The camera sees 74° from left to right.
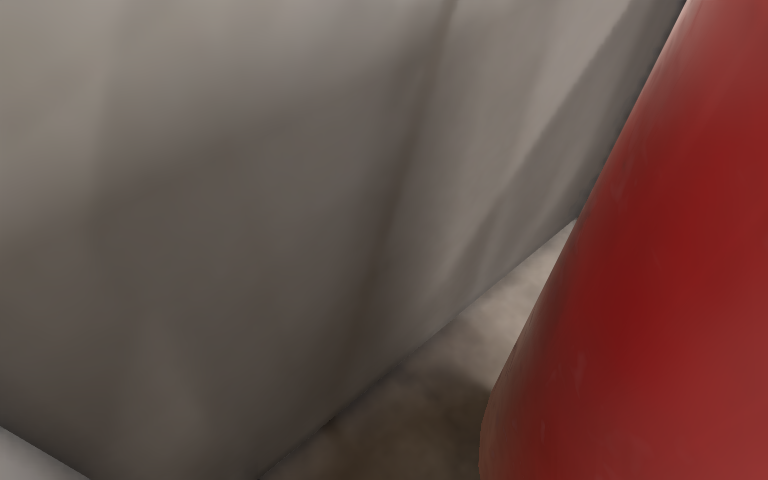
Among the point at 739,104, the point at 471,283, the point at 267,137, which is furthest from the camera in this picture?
the point at 471,283

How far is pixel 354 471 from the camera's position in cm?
103.5

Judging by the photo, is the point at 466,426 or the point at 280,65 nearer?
the point at 280,65

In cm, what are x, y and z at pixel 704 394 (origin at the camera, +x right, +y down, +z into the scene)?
(17.0, 8.2, 27.2)

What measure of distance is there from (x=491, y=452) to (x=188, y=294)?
0.44 meters

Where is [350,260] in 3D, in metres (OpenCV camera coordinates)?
(-0.047, 0.029, 0.719)

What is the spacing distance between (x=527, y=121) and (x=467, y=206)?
169 millimetres

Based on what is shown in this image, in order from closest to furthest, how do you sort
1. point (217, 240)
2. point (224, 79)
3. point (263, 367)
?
point (224, 79)
point (217, 240)
point (263, 367)

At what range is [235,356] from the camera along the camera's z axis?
669mm

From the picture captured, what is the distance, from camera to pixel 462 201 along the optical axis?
2.805 feet

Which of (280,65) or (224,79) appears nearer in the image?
(224,79)

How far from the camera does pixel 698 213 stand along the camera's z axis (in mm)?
260

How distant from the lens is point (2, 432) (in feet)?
1.51

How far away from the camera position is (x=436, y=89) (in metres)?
0.60

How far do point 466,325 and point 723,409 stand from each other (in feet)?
3.26

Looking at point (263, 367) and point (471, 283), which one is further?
point (471, 283)

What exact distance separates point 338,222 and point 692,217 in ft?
1.41

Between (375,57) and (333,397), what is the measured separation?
2.379 feet

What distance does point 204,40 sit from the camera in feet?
1.21

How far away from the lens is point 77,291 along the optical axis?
430 millimetres

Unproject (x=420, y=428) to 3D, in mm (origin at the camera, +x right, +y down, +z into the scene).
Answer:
(78, 402, 1092)

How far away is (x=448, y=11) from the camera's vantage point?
1.738 feet

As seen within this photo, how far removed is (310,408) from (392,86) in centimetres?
66.4
